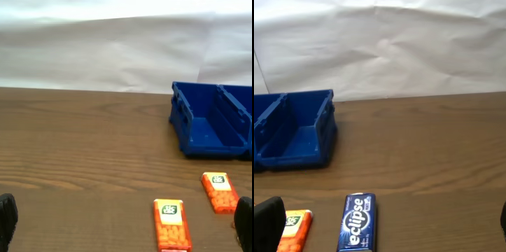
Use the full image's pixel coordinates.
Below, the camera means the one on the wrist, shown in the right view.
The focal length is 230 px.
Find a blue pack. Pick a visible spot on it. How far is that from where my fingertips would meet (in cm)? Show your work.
Where the fingertips would meet: at (395, 198), depth ≈ 9.9 cm
Blue pack: at (358, 220), depth ≈ 26.2 cm
Ahead = object depth − fingertip depth = 26.2 − 9.9 = 16.3 cm
Right of the fingertips ≈ -4.2 cm
Down from the fingertips ≈ 7.6 cm
Straight-line distance = √(ahead² + right² + down²) = √(16.3² + (-4.2)² + 7.6²) = 18.5 cm
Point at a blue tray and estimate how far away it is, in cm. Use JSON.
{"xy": [255, 136], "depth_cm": 35.1}
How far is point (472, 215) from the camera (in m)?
0.29
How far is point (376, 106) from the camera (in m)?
0.59
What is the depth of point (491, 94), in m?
0.62
